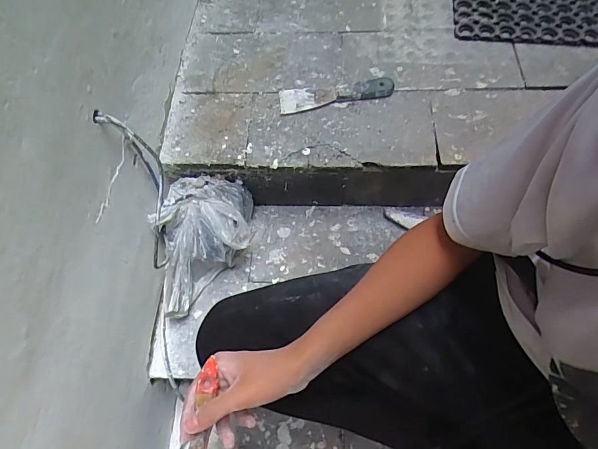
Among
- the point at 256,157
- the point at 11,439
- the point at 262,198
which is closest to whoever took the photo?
the point at 11,439

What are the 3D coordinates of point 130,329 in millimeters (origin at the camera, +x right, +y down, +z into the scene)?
(-234, 147, 554)

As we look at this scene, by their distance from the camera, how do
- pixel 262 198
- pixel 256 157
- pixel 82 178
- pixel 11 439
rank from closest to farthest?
pixel 11 439, pixel 82 178, pixel 256 157, pixel 262 198

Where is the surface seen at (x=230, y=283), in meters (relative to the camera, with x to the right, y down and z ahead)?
(-0.115, 0.100, 0.674)

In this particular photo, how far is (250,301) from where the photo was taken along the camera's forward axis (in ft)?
1.630

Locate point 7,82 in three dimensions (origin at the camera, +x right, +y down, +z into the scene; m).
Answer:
(-0.248, -0.121, 0.338)

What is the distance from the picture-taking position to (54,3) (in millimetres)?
395

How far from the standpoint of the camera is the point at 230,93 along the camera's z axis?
71.4 centimetres

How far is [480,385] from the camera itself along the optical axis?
16.29 inches

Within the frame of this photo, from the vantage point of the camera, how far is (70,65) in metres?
0.424

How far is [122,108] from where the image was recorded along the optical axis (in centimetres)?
54.6

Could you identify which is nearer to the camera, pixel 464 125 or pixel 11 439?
pixel 11 439

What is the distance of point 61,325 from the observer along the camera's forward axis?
411 mm

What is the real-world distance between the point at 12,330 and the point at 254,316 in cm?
23.7

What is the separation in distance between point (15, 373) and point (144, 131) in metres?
0.375

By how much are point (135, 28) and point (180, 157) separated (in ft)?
0.640

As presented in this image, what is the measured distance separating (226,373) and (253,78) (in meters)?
0.530

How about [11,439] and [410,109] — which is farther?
[410,109]

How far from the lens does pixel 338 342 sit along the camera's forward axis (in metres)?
0.421

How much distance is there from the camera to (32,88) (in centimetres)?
36.4

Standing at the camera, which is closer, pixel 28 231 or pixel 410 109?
pixel 28 231

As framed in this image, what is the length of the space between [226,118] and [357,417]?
1.669ft

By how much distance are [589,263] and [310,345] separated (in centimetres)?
25.6
